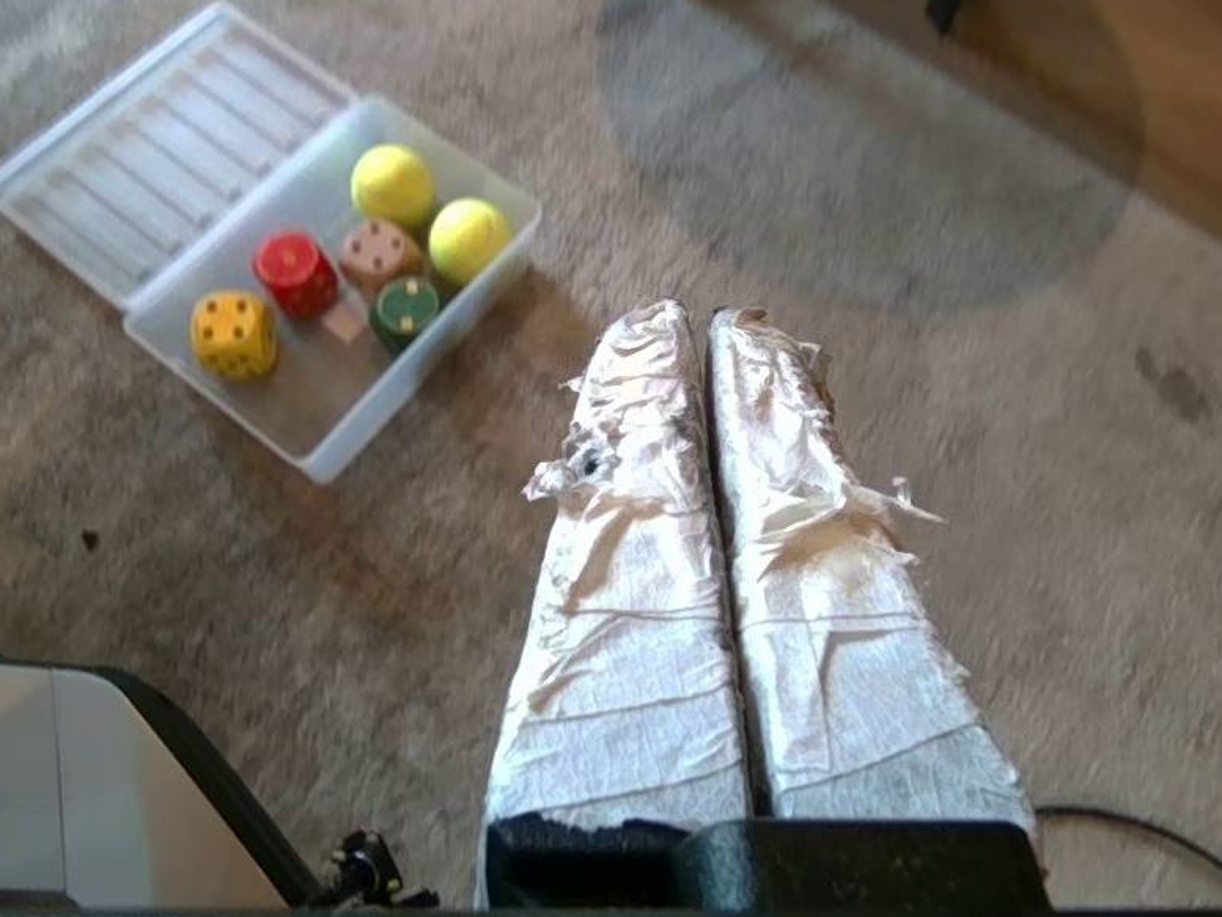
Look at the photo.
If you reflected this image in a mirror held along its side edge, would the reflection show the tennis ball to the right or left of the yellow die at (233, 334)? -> left
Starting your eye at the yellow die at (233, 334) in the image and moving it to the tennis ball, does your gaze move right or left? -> right
